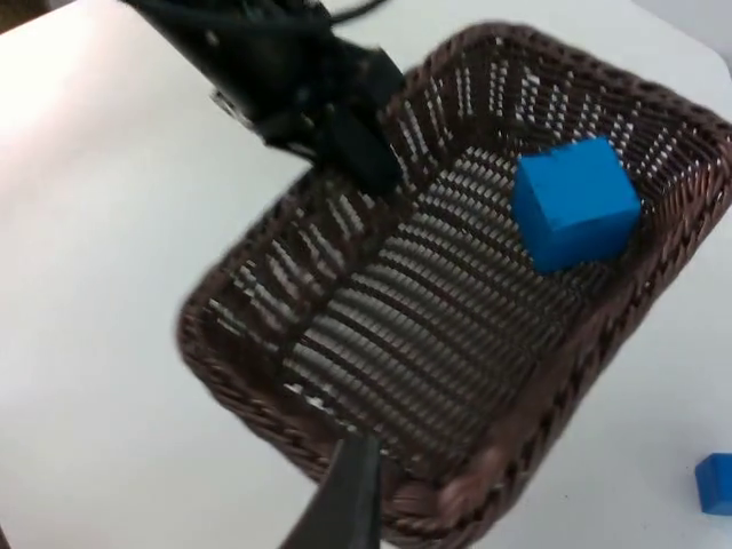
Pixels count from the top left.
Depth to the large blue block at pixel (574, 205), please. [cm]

About 43.1 cm from the camera.

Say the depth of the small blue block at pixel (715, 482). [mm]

It's about 410 mm away.

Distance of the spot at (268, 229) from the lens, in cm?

Roughly 42.7 cm.

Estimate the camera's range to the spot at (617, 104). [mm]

That's 459 mm.

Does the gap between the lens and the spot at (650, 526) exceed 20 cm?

yep

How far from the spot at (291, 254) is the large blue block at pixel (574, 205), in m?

roughly 0.181 m

